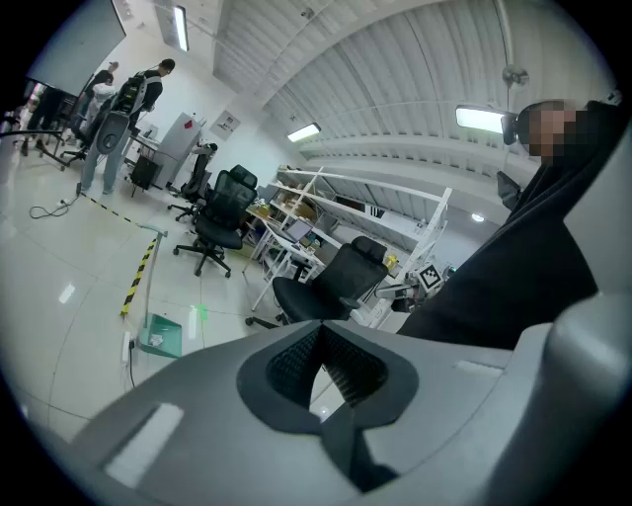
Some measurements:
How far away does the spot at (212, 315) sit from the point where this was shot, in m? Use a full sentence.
The spot at (212, 315) lies at roughly 0.997 meters from the camera.
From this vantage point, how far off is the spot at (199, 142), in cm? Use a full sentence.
The estimated depth of the spot at (199, 142) from the camera is 154.2 centimeters.
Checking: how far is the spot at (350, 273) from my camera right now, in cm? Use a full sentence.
In camera coordinates, the spot at (350, 273) has a depth of 130.6 centimeters.
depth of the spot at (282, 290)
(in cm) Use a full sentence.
The camera sees the spot at (282, 290) at a depth of 104.6 centimeters.
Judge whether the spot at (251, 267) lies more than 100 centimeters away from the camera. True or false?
true
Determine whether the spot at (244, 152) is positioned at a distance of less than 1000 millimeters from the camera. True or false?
false
